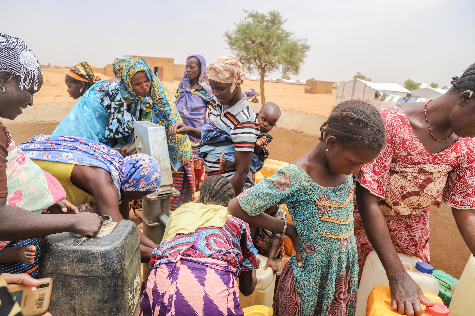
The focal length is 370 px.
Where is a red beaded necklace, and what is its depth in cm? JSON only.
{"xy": [429, 128], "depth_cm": 144.8}
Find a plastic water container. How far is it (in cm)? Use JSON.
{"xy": [261, 287], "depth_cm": 192.8}
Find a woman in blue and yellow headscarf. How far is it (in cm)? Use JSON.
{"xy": [159, 113], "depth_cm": 242.2}
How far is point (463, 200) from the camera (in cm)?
149.9
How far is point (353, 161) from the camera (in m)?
1.323
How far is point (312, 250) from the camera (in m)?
1.436
